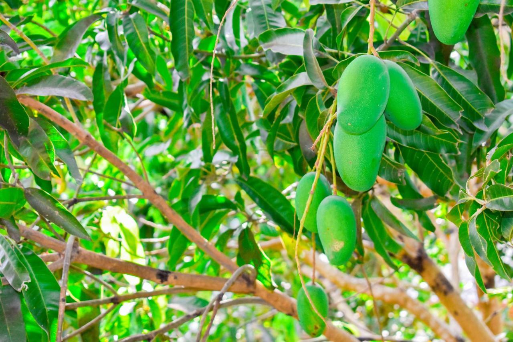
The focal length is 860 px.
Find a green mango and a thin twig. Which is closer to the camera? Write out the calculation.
Green mango: pixel (362, 94), depth ≈ 92.2 cm
Thin twig: pixel (64, 286), depth ≈ 113.9 cm
Depths: 92.2 < 113.9
Closer to the camera: green mango
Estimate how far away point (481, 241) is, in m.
1.097
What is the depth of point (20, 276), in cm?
116.2
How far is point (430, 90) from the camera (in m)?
1.164
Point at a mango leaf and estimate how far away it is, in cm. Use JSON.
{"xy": [40, 290], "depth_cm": 119.2}
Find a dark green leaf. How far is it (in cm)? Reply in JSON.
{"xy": [485, 57], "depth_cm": 135.1}
